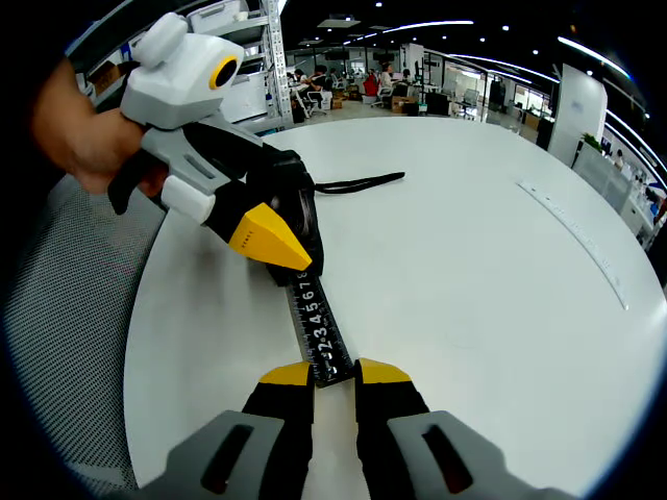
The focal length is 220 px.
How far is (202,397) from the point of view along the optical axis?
0.106 metres

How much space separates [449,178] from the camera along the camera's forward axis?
0.270 metres

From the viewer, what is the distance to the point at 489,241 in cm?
18.3

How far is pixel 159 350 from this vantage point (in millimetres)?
127

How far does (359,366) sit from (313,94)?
174.11 inches

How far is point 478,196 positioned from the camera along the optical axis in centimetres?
23.9

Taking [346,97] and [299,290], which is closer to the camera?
[299,290]

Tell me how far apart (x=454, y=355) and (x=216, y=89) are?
0.248 meters

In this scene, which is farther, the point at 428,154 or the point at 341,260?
the point at 428,154

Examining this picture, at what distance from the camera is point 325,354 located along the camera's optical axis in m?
0.116

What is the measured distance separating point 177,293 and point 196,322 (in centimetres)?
4.7

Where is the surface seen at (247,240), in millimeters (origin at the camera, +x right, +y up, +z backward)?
(-52, 10, -119)

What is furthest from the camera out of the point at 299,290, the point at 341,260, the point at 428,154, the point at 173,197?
the point at 428,154

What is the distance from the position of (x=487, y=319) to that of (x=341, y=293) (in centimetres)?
11.3

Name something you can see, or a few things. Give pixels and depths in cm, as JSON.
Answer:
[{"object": "case", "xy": [296, 224], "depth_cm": 13.9}]

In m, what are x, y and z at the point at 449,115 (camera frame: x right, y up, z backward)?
(2.383, 3.018, -3.506)

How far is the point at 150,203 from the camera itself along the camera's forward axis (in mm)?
260

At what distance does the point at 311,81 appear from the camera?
309.9 centimetres
